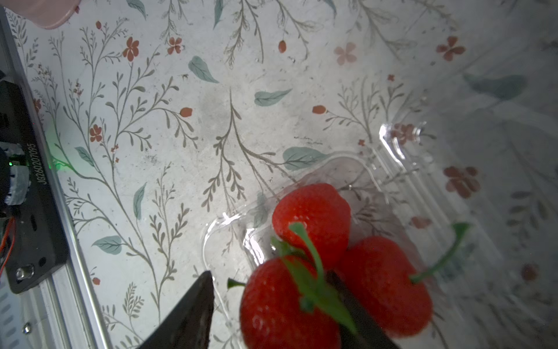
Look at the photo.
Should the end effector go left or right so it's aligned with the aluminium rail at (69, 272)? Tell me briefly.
Left.
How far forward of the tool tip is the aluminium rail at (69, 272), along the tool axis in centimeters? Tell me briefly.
Around 5.5 cm forward.
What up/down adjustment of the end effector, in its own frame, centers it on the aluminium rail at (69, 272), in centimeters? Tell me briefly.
It's 6.7 cm down.
